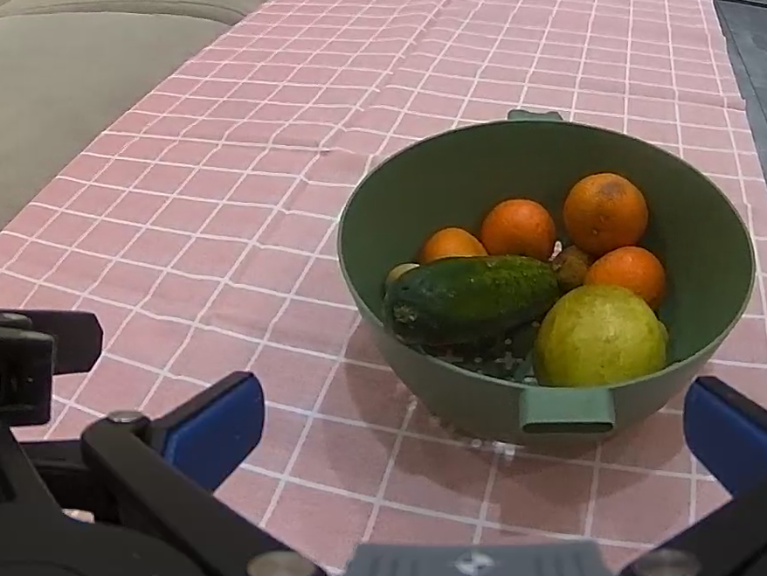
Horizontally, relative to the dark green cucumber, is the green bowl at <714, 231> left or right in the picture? right
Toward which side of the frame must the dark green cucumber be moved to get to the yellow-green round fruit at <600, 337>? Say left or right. right
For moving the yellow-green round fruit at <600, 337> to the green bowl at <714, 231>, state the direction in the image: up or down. up
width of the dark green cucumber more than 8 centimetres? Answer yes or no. no
